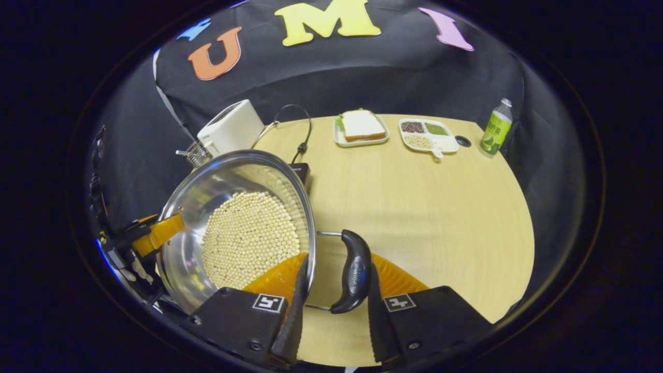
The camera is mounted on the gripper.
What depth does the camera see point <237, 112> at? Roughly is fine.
42 centimetres.

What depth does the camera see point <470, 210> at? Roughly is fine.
26 centimetres.

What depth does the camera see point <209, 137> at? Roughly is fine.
37 centimetres.

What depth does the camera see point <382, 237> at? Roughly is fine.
28 centimetres.

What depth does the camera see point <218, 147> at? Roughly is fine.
40 centimetres.

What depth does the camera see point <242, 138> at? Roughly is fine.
47 centimetres.

